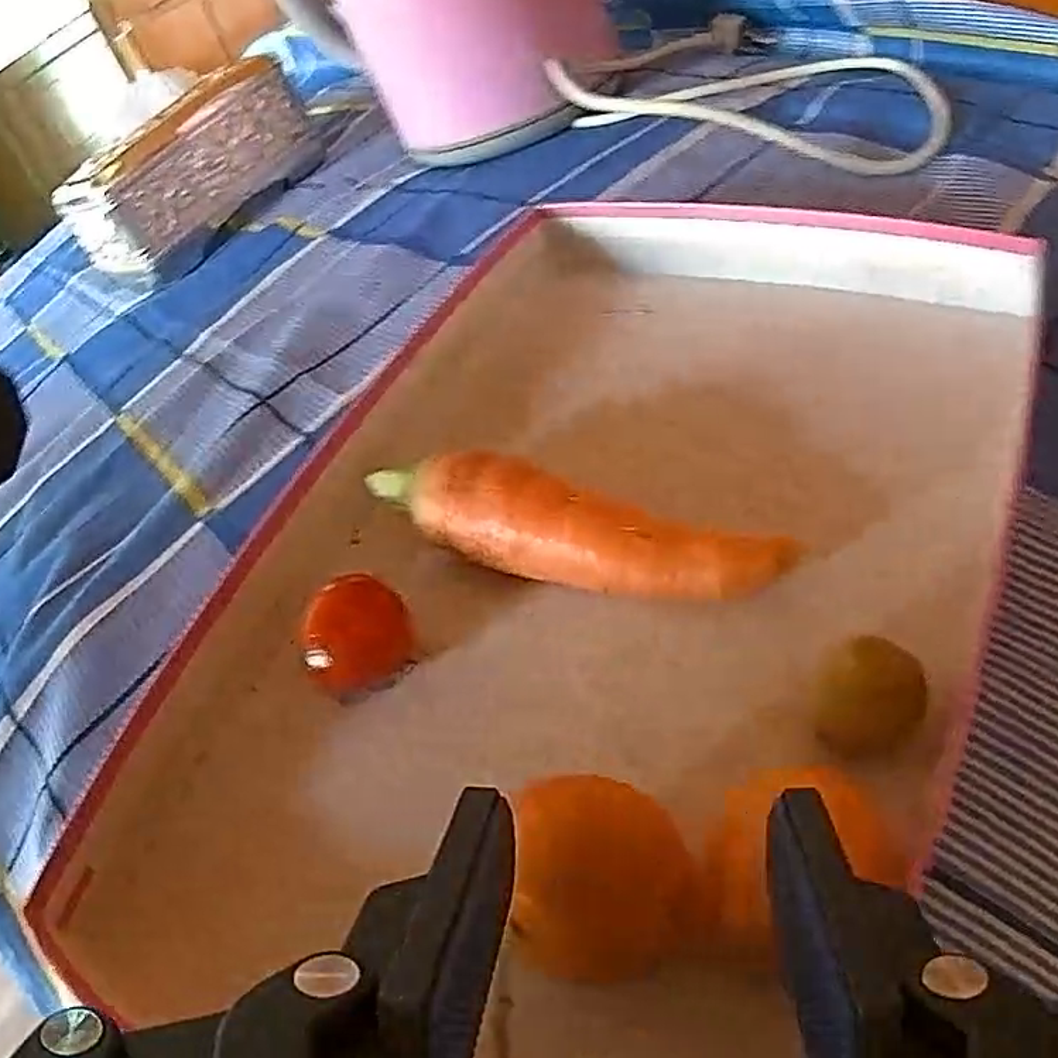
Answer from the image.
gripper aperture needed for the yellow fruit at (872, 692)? 0.9 inches
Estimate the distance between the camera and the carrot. 8.5 inches
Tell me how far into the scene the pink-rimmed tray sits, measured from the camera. 10.2 inches
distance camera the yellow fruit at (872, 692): 6.6 inches
